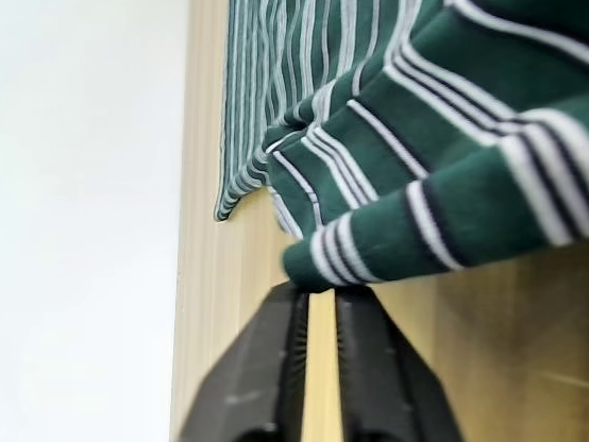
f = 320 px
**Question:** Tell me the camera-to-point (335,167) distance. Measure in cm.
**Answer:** 12.2 centimetres.

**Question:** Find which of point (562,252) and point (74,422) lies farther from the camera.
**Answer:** Point (74,422).

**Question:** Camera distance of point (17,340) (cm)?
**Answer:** 51.3 centimetres.

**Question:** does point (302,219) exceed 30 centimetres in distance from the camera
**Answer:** No.

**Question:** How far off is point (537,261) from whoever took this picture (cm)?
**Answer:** 8.2 centimetres.

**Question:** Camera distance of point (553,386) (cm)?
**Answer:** 7.6 centimetres.

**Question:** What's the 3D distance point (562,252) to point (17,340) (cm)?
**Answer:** 68.3 centimetres.

